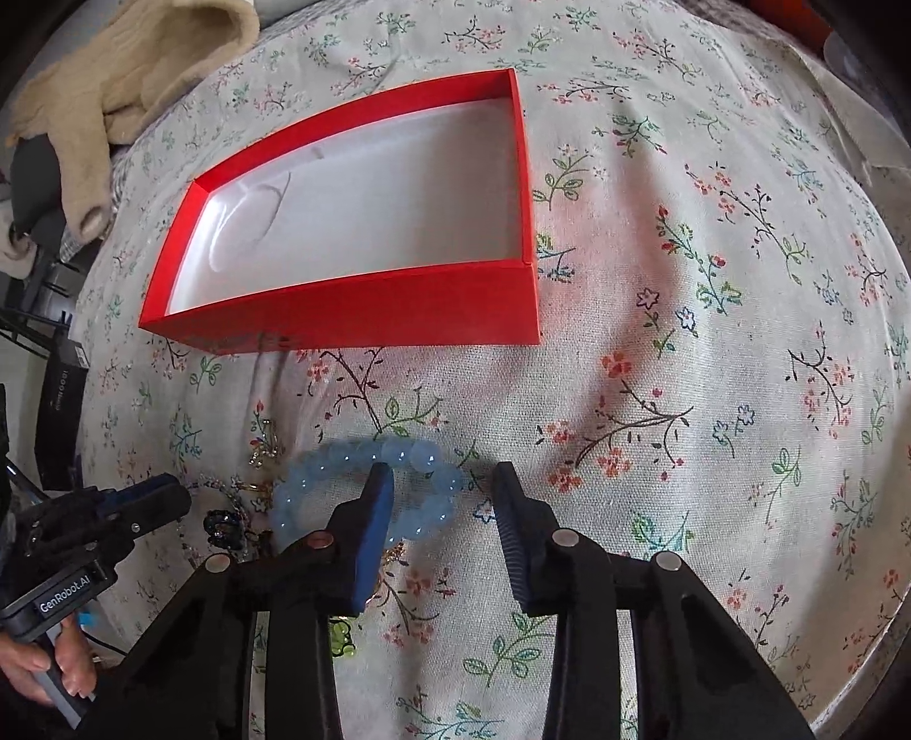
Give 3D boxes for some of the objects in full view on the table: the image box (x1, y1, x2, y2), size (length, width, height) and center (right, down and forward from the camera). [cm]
- red box: [139, 69, 540, 353]; [18.4, 10.0, 5.7]; [-6.2, -6.2, 13.3] cm

